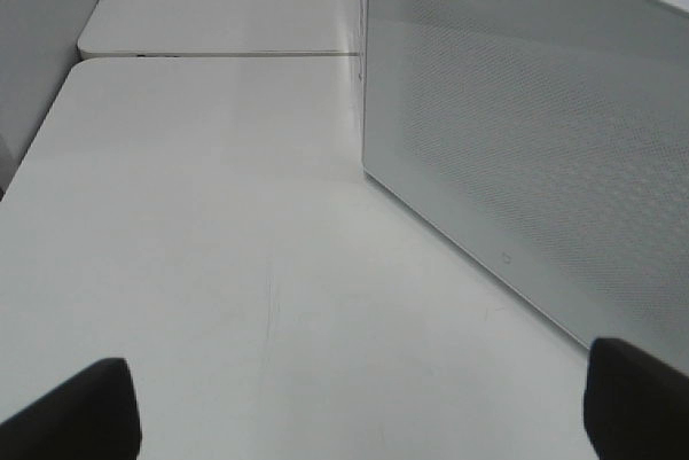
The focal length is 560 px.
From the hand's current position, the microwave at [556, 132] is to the right.
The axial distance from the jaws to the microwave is 25.3 centimeters.
